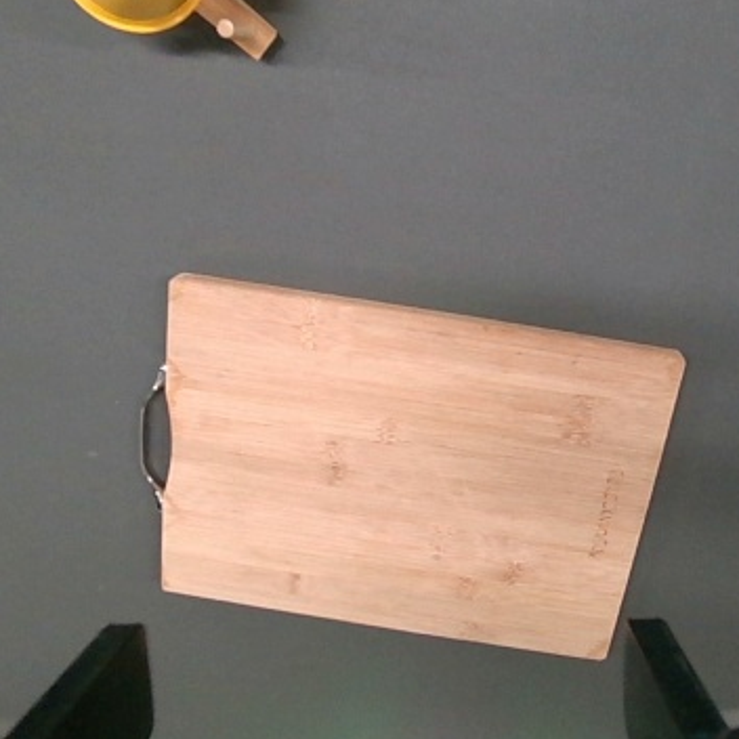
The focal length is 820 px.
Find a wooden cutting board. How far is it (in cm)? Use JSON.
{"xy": [395, 467], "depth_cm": 54.7}
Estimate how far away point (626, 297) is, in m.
0.513
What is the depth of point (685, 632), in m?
0.595
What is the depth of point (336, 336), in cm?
51.9
